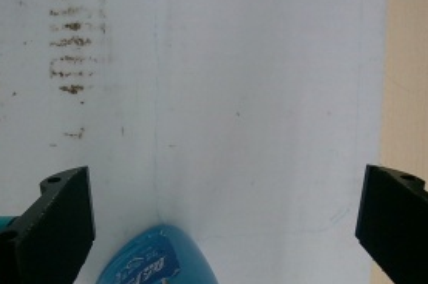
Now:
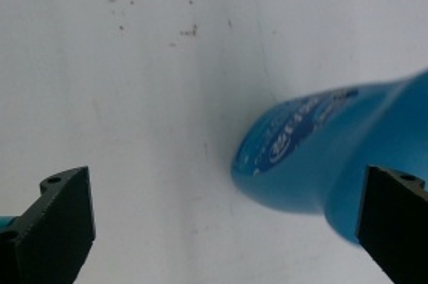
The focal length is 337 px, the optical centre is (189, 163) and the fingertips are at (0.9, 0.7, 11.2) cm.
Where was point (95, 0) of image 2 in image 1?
out of view
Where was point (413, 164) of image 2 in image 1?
out of view
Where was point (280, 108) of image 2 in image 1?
[153, 237]
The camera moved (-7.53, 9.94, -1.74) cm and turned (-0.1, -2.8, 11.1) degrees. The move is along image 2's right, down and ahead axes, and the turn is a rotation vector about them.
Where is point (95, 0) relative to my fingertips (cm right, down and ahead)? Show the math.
In image 1: out of view, so can't triangulate
Depth ≈ 25.6 cm
Right of the camera = (x − centre x) × depth ÷ focal length = (95 − 189) × 25.6 ÷ 337 = -7.1 cm
Down from the camera = (y − centre y) × depth ÷ focal length = (0 − 163) × 25.6 ÷ 337 = -12.4 cm
From the fingertips = (right, down, depth) − fingertips = (-7.1, -12.4, 25.6) − (0.9, 0.7, 11.2) = (-8.0, -13.1, 14.4) cm
Would the fingertips close on that exact spot? no
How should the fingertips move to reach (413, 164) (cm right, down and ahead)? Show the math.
In image 1: out of view, so can't triangulate
Depth ≈ 12.9 cm
Right of the camera = (x − centre x) × depth ÷ focal length = (413 − 189) × 12.9 ÷ 337 = 8.6 cm
Down from the camera = (y − centre y) × depth ÷ focal length = (164 − 163) × 12.9 ÷ 337 = 0.0 cm
From the fingertips = (right, down, depth) − fingertips = (8.6, 0.0, 12.9) − (0.9, 0.7, 11.2) = (7.7, -0.7, 1.7) cm
Would the fingertips close on that exact spot? no
